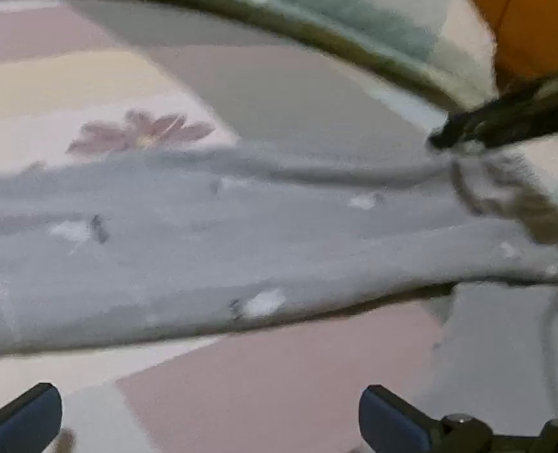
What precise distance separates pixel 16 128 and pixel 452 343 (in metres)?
0.311

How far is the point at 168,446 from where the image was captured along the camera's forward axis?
15.6 cm

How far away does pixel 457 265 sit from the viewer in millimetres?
283

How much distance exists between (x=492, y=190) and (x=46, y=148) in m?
0.378

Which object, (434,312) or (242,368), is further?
(434,312)

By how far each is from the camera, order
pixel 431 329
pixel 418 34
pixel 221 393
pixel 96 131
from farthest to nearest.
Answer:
1. pixel 418 34
2. pixel 96 131
3. pixel 431 329
4. pixel 221 393

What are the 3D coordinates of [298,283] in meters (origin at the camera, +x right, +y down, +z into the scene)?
(0.010, 0.028, 0.242)

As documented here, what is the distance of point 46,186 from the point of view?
0.255 metres

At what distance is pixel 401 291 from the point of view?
266 mm

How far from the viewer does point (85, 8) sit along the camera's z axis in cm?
59.7

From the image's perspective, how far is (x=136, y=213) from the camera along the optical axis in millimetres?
258

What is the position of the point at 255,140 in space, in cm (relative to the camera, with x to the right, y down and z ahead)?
(-1.7, -6.6, 36.7)

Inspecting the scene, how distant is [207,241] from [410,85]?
0.503 metres

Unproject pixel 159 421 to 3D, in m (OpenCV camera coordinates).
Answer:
(-0.043, 0.072, 0.164)

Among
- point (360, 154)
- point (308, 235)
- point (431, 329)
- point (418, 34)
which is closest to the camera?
point (431, 329)

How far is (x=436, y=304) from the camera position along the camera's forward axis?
0.878 feet

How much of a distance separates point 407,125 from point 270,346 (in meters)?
0.368

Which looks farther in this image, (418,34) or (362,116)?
(418,34)

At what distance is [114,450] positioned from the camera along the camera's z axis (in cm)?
14.8

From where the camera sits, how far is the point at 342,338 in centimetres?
22.6

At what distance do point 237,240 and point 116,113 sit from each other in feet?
0.539

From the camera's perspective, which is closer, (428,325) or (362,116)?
(428,325)

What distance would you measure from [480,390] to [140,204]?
0.208 m
